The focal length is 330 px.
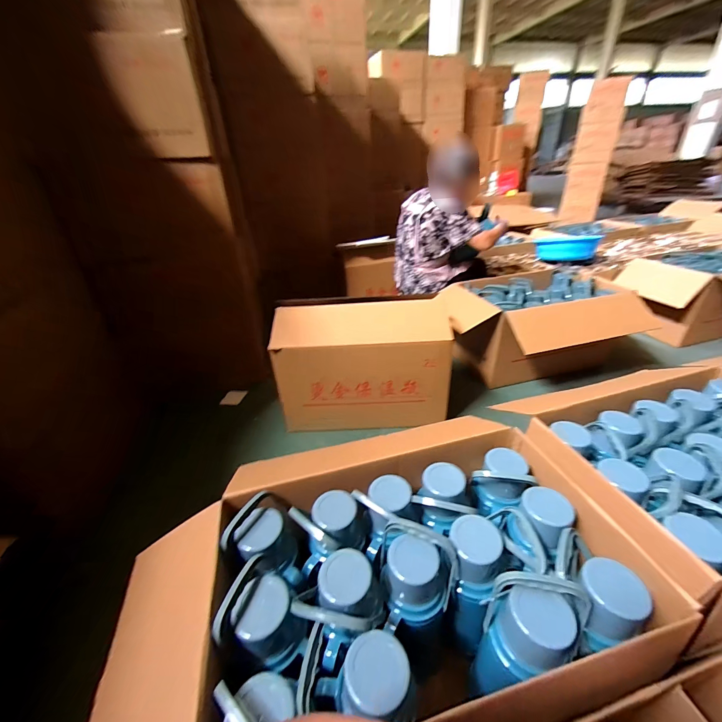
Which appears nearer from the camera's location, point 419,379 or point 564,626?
point 564,626

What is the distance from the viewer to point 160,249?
1398 mm

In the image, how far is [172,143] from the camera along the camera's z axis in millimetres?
1206

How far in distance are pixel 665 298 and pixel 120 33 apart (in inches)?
98.25

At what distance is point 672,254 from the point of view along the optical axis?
1943 mm

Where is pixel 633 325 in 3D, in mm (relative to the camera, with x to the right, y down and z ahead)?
(1197, -156, 1457)

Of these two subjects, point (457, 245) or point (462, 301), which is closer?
point (462, 301)

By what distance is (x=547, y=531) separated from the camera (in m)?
0.610

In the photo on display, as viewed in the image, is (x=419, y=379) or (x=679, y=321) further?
(x=679, y=321)

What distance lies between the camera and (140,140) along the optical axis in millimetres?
1216

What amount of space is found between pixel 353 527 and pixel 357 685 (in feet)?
0.840

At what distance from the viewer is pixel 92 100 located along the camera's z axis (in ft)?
3.691

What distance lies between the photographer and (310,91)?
2031 millimetres

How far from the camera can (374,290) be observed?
2.213 meters

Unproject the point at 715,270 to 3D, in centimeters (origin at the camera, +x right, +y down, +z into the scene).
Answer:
(173.9, -44.2, 162.7)

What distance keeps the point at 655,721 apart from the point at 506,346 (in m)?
1.150

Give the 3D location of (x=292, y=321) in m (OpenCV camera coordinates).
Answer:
(-0.266, -0.152, 1.279)

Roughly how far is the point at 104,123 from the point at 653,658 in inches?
75.11

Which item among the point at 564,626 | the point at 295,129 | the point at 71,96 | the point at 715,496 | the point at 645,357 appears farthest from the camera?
the point at 295,129

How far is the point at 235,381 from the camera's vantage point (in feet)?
5.306

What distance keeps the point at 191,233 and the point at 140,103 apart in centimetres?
45.3

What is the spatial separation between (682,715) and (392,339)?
1189mm

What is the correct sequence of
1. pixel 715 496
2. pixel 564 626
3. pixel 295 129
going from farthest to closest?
pixel 295 129 > pixel 715 496 > pixel 564 626
